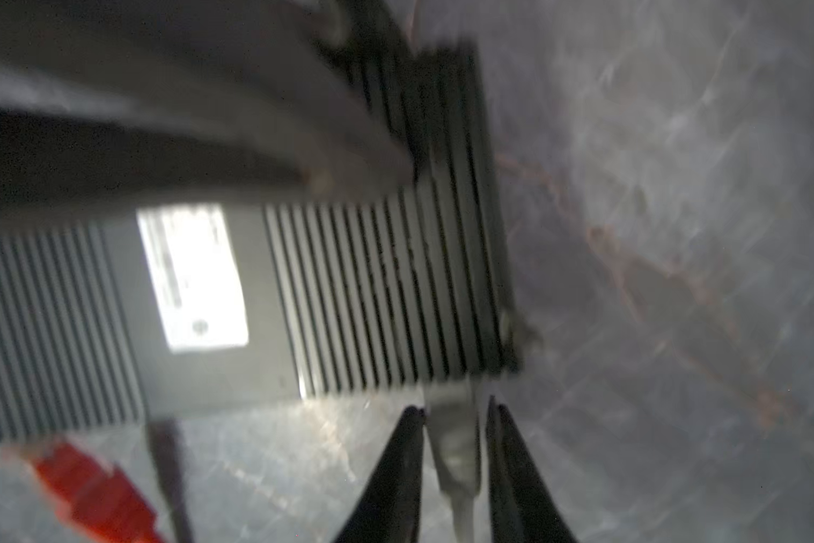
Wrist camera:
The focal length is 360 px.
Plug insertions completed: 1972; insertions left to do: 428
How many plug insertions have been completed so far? So far, 1972 plug insertions have been completed.
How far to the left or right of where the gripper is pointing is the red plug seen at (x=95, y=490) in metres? 0.100 meters left
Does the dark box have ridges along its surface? Yes, it does.
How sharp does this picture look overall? It is rather blurry and soft, with little crisp detail.
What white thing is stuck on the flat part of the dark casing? Label
